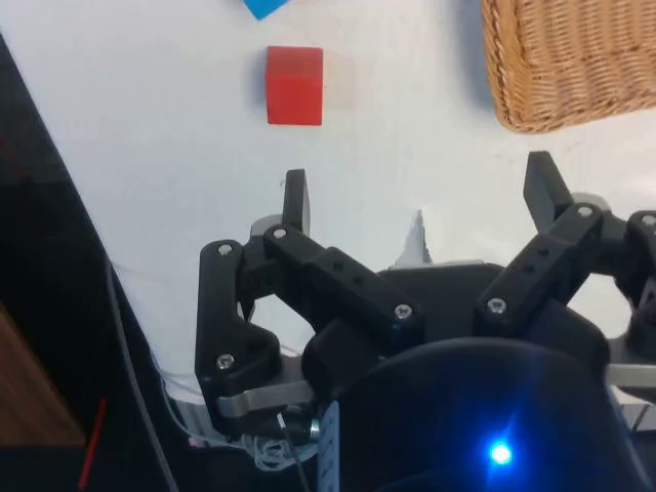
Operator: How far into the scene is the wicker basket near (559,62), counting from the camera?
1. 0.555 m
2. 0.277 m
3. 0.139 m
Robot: 1.
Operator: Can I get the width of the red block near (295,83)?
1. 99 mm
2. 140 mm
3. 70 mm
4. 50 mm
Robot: 4.
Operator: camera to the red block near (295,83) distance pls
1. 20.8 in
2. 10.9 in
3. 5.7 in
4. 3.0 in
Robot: 1.
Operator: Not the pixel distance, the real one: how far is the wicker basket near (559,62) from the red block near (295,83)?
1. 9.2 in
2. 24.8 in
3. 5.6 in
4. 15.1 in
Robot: 1.
